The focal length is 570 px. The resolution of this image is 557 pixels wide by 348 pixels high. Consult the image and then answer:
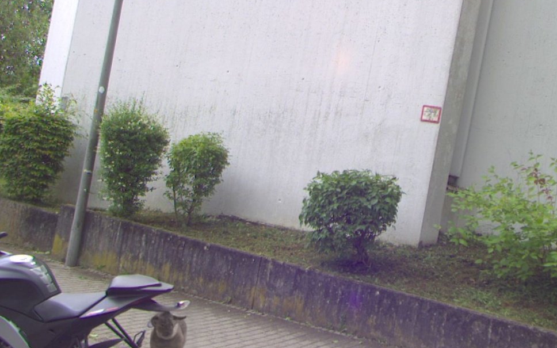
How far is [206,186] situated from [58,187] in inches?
128

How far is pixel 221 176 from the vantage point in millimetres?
8471

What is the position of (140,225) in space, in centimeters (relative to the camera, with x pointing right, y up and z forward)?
(-182, -66, 771)

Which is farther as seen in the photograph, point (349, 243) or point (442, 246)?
point (442, 246)

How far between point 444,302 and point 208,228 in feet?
12.5

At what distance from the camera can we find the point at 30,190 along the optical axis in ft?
31.3

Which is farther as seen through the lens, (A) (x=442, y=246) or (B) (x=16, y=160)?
(B) (x=16, y=160)

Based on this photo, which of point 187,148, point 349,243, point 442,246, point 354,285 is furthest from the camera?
point 187,148

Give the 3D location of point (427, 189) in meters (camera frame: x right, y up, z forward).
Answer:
(1.97, -0.20, 7.33)

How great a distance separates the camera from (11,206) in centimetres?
950

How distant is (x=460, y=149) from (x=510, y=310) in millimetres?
3080

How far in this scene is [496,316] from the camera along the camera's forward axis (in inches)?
212

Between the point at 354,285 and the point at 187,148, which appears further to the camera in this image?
the point at 187,148

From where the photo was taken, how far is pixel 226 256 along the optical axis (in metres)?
6.95

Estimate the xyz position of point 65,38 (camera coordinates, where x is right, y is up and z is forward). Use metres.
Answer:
(-4.06, 2.48, 11.37)

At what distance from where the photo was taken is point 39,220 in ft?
29.9

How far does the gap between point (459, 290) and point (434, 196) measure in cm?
160

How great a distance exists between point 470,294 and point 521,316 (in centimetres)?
62

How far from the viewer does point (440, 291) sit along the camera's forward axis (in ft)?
19.9

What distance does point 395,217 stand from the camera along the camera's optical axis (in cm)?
636

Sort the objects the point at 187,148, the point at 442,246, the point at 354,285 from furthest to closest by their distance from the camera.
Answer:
the point at 187,148, the point at 442,246, the point at 354,285

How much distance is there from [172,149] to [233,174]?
1255 millimetres

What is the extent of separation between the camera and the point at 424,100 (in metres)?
7.47
